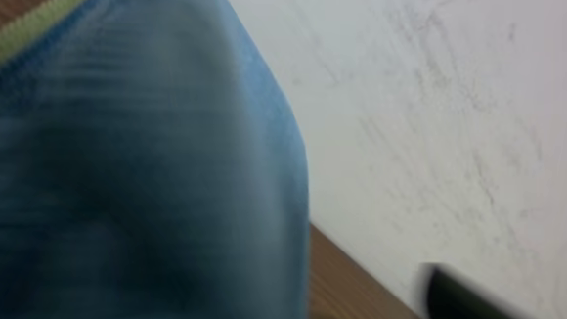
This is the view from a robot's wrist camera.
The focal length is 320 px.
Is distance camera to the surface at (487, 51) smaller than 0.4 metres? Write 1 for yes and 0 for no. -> 1
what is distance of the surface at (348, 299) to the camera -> 0.316 metres.
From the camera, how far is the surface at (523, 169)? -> 0.242 metres.
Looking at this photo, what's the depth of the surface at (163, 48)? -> 0.199 metres.
